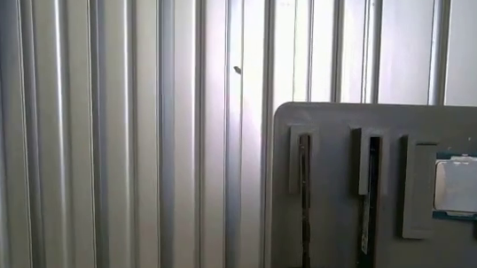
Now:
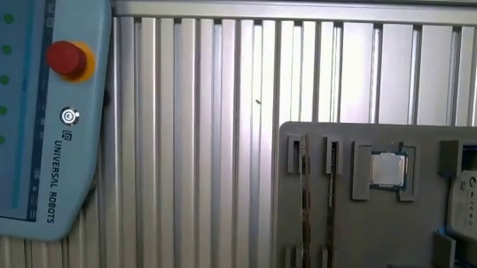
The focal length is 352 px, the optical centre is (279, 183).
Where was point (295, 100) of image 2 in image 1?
[301, 67]
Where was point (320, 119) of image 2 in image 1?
[344, 98]
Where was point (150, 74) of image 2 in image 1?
[49, 21]
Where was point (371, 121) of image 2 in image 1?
[432, 101]
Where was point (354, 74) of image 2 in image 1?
[403, 20]
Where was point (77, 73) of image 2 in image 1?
out of view
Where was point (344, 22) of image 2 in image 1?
out of view
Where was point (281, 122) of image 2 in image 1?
[277, 102]
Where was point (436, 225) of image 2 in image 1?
out of view
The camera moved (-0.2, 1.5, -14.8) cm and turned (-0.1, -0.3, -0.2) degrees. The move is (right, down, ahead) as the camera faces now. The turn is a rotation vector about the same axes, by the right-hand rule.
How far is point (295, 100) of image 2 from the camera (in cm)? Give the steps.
Match in image 1: (301, 67)
Lens distortion: small
Without the rotation = (301, 67) rotated by (0.1, 0.3, 0.2) degrees = (303, 66)
Parallax in y = 66 - 100 = -34 px
Pixels from centre = 66 - 183 = -117 px
Depth = (focal length · move down - pixels from centre · move ahead) / parallax = (352 · 1.5 - (-117) · (-14.8)) / (-34) = (528 - 1731.6) / (-34) = -1203.6 / (-34) = 35.4 cm
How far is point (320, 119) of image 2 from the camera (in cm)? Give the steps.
Match in image 1: (344, 98)
Lens distortion: small
Without the rotation = (344, 98) rotated by (0.1, 0.3, 0.2) degrees = (346, 97)
Parallax in x = 346 - 320 = 26 px
Pixels from centre = 346 - 279 = 67 px
Depth = (focal length · move right - pixels from centre · move ahead) / parallax = (352 · (-0.2) - 67 · (-14.8)) / 26 = (-70.4 - (-991.6)) / 26 = 921.2 / 26 = 35.4 cm
